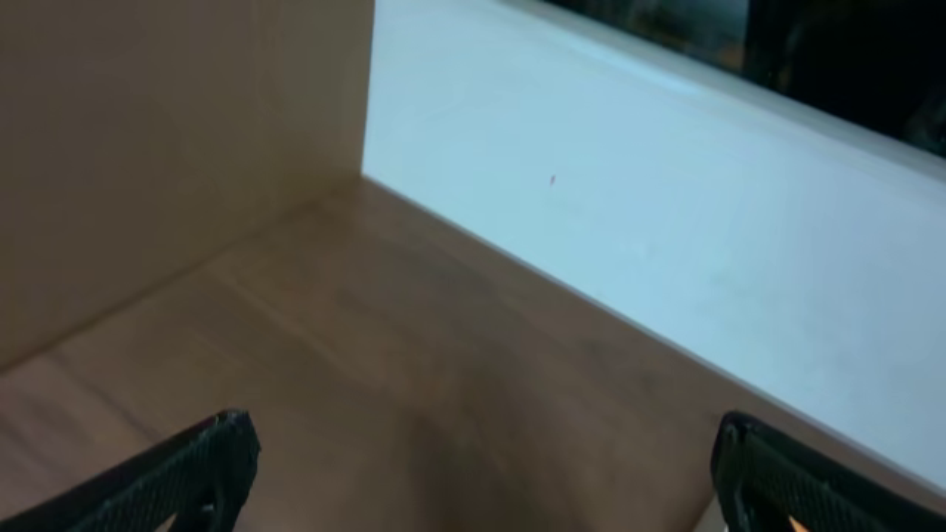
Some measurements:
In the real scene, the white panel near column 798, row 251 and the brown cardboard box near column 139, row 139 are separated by 79 centimeters, point to point.
